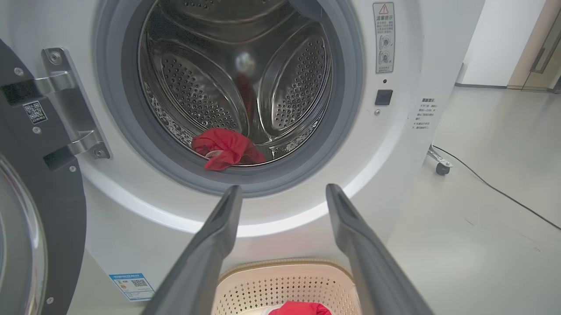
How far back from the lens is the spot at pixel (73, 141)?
Estimated at 24.3 centimetres.
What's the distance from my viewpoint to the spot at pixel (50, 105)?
It's roughly 20.8 centimetres from the lens.
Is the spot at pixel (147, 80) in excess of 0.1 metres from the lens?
yes
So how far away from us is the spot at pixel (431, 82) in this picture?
It's roughly 26.0 centimetres from the lens.
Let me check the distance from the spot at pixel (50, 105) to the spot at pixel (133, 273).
They're about 34.1 centimetres apart.
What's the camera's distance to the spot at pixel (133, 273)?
Close to 40.6 centimetres.
